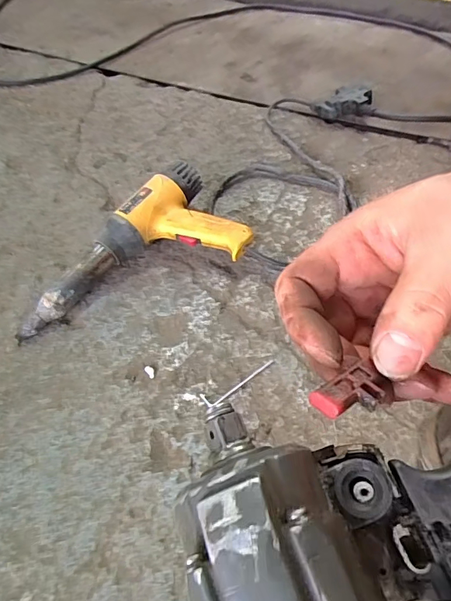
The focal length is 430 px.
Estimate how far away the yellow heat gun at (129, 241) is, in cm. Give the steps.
Endpoints: (22, 325), (252, 236)
True size ≈ 29.8 cm
Size in the image = √((252 - 22)² + (325 - 236)²) = 247 px
Distance from the camera = focal length · true size / size in the image = 430 · 29.8 / 247 = 51.9 cm
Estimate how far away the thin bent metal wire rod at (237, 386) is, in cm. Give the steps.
Endpoints: (200, 398), (274, 362)
True size ≈ 8.7 cm
Size in the image = √((274 - 200)² + (398 - 362)²) = 82 px
Distance from the camera = focal length · true size / size in the image = 430 · 8.7 / 82 = 45.6 cm
